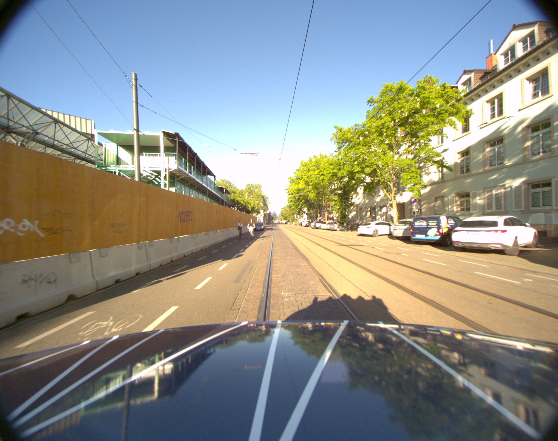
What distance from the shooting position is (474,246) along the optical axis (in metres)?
8.36

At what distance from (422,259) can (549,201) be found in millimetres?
8434

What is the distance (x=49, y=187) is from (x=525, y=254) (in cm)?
1699

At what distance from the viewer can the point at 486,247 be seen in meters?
8.05

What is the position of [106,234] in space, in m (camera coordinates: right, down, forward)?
(-4.64, 0.30, 5.22)

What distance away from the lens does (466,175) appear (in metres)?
15.2

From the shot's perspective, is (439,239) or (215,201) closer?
(439,239)

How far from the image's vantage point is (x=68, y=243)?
4.28 metres

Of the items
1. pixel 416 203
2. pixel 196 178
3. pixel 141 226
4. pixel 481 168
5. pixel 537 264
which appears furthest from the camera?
pixel 196 178

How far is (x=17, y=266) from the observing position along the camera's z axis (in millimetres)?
3427

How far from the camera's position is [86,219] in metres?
4.65

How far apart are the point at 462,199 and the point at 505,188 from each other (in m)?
3.35

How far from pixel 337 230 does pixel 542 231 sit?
1998cm

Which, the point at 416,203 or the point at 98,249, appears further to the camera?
the point at 416,203

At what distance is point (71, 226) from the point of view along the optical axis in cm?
433

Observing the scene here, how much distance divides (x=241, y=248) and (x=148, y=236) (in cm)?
635

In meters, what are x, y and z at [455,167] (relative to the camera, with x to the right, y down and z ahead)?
(14.29, -4.52, 15.98)

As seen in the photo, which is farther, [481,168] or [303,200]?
[303,200]

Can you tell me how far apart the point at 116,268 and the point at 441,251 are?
14.9 m

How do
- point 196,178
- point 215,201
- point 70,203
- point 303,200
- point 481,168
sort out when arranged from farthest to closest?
point 303,200
point 215,201
point 196,178
point 481,168
point 70,203

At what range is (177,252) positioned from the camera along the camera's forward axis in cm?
890

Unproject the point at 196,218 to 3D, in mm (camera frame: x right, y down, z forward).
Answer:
(-4692, -265, 10987)

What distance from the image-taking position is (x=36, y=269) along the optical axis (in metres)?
3.68
